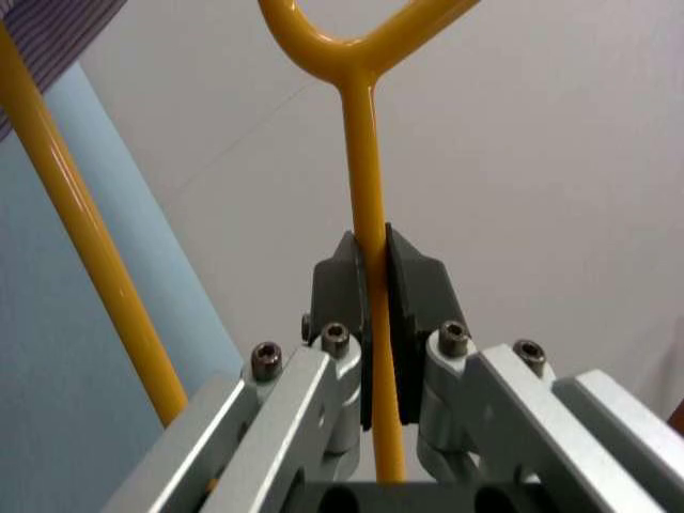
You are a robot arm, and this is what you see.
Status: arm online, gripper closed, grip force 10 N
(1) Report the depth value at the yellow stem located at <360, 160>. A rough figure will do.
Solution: ~5 inches
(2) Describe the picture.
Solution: A robot gripper with black fingertips grips a glossy yellow rod that forks at the top, with another yellow rod to the left and pale surfaces behind.
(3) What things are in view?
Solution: A gripper, yellow rods, a striped purple item, a light blue surface and a pale surface
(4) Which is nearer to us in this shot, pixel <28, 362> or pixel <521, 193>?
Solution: pixel <28, 362>
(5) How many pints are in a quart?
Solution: Two pints
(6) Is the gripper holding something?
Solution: Yes, the gripper is holding a yellow rod.
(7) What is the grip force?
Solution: 10 N
